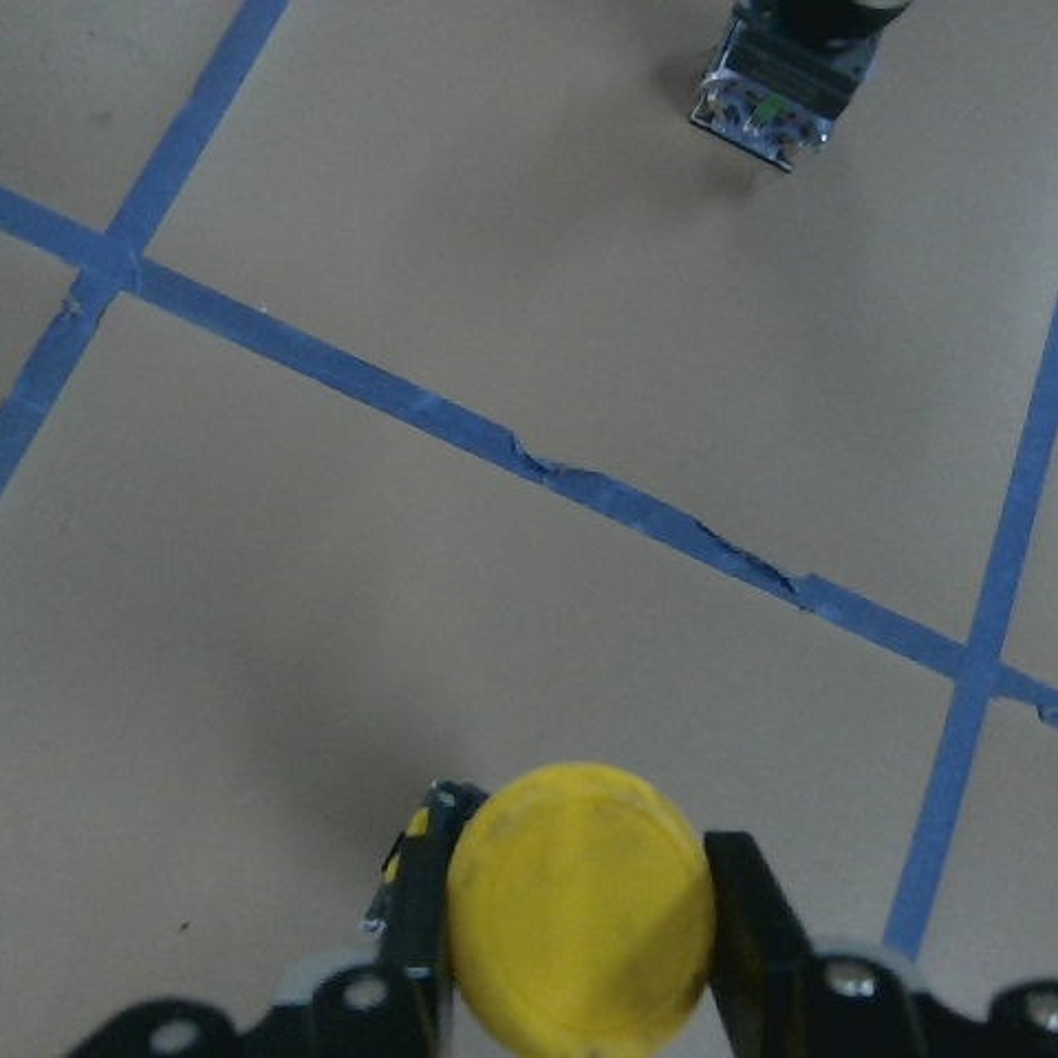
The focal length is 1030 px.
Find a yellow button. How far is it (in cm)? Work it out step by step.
Pixel: (580, 920)
Edge pixels: (450, 910), (713, 910)
Size in pixels = 713 - 450 = 263 px
Physical size ~ 3.5 cm
Distance = focal length * physical size / size in pixels = 1030 * 3.5 / 263 = 13.7 cm
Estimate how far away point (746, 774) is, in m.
0.247
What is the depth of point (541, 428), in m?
0.256
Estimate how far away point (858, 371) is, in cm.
27.6
